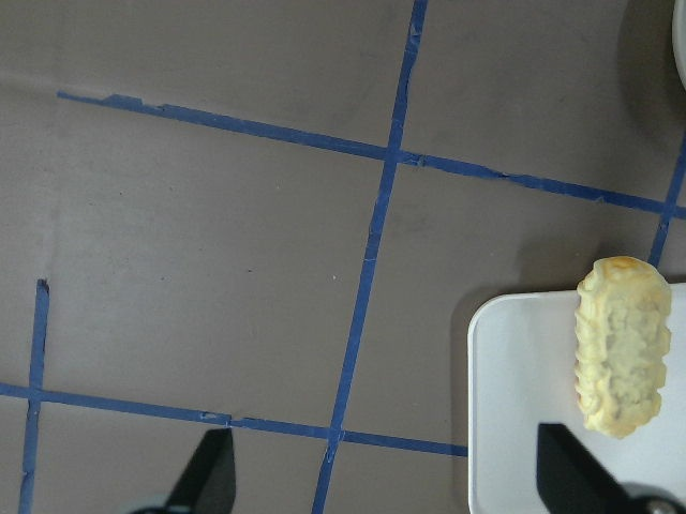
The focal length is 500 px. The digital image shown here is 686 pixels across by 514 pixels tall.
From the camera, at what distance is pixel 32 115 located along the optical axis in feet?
1.181

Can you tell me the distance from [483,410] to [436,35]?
1.000 feet

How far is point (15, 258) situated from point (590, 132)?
17.94 inches

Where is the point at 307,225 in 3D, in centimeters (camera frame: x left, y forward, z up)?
(3.0, 39.0, 2.5)

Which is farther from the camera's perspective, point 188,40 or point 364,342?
point 364,342

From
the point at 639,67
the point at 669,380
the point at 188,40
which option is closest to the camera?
the point at 188,40

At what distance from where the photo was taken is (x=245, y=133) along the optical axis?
374mm

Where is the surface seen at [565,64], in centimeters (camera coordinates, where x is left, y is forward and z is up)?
(-16.9, 38.3, 14.8)

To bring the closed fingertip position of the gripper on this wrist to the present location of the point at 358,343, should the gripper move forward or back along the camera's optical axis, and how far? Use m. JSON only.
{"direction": "forward", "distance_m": 0.250}

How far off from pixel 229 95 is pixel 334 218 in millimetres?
120

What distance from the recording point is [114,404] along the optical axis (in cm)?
40.3

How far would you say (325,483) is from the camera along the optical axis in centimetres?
42.9

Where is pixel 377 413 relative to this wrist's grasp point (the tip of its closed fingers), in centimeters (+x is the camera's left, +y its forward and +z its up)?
(-1.6, 26.1, -7.5)

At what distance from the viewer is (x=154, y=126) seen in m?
0.368

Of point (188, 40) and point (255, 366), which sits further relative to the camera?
point (255, 366)

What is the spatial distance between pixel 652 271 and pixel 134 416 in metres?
0.419

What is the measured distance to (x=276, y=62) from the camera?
1.204ft

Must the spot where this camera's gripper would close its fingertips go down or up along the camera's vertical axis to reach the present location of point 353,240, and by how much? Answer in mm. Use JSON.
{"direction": "up", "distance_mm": 71}

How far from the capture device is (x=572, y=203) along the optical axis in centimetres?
40.3

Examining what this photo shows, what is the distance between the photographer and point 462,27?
372 millimetres

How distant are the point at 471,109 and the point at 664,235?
196 millimetres

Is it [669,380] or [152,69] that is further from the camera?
[669,380]

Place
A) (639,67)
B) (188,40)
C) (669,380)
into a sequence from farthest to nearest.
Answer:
(669,380), (639,67), (188,40)

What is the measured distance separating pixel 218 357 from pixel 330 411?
10.4cm

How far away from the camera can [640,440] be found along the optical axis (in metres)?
0.439

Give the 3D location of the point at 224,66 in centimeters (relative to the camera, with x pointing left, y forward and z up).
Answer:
(8.8, 36.5, 13.9)

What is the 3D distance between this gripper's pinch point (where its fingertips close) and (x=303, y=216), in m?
0.249
